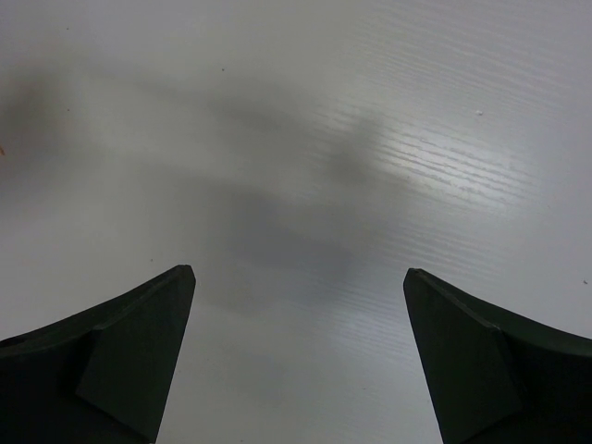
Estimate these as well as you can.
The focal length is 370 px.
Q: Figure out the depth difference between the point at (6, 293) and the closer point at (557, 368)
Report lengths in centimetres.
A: 21.4
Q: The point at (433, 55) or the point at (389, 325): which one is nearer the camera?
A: point at (433, 55)
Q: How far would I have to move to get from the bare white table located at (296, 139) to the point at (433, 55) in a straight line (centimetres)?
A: 9.0
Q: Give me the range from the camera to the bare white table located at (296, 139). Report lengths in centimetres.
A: 22.2
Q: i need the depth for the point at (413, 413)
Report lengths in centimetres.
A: 24.9
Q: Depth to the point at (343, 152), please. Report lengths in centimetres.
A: 22.0
